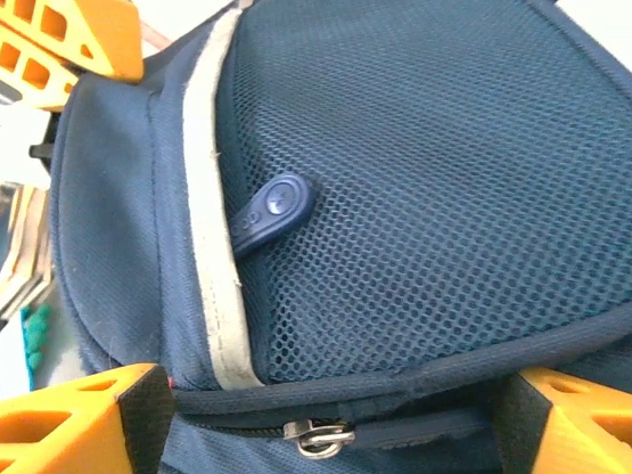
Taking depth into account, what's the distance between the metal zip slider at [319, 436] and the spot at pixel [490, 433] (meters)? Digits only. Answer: 0.037
